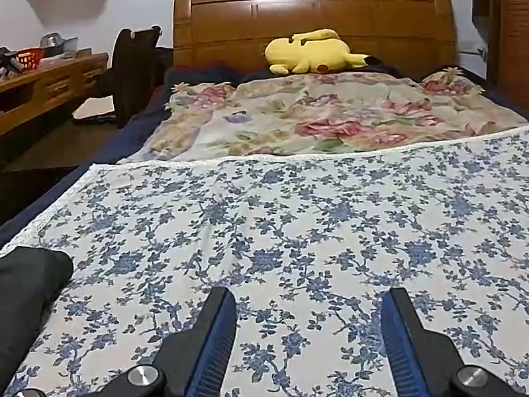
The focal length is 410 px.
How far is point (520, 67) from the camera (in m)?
1.433
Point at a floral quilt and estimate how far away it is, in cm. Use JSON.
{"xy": [364, 111], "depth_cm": 131.5}
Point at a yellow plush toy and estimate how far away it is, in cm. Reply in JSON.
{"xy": [320, 51], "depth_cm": 169.6}
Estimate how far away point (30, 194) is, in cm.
116.9
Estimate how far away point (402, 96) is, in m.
1.444
